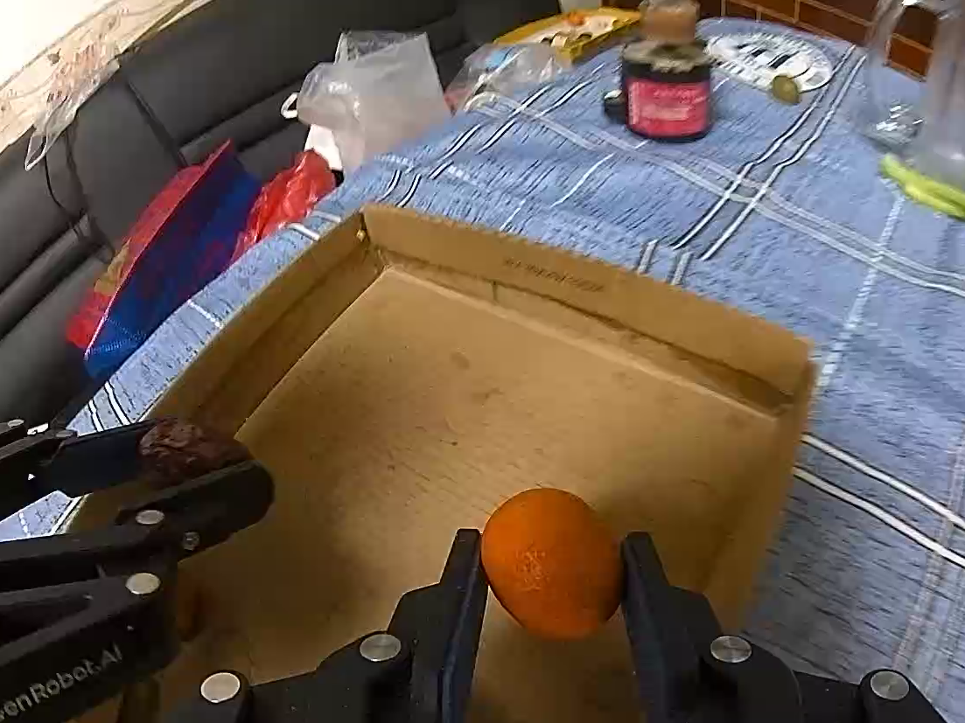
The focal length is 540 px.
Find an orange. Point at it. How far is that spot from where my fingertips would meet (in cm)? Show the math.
Where the fingertips would meet: at (551, 553), depth ~ 12.9 cm
Orange: at (553, 566), depth ~ 10.0 cm
Ahead = object depth - fingertip depth = 10.0 - 12.9 = -2.9 cm
Right of the fingertips ~ 0.0 cm
Down from the fingertips ~ -0.6 cm
Distance = sqrt(ahead**2 + right**2 + down**2) = sqrt((-2.9)**2 + 0.0**2 + (-0.6)**2) = 3.0 cm
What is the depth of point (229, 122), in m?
0.74
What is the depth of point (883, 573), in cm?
14.9
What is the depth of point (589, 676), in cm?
14.2
